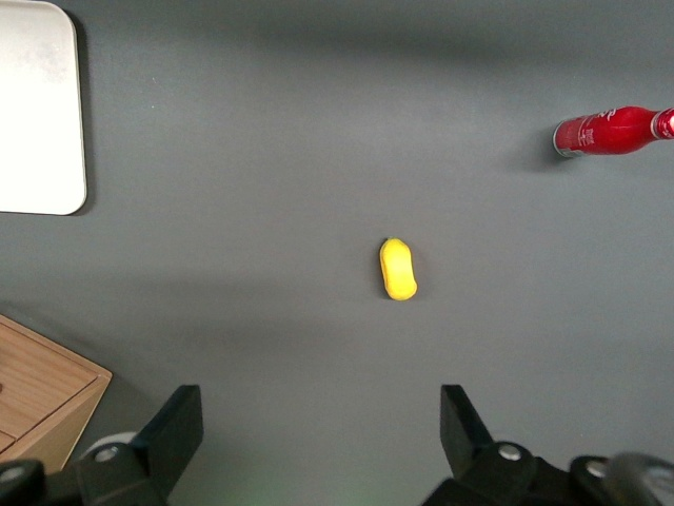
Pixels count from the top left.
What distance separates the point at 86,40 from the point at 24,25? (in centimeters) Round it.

I'd say 8 cm.

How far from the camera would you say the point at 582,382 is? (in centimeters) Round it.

It's about 62 cm away.

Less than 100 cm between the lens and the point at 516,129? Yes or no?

Yes.

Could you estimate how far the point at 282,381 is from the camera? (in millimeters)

Maybe 613 mm.

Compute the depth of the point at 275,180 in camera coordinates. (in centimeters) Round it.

The point at 275,180 sits about 56 cm away.

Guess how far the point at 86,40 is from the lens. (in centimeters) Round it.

About 52 cm.

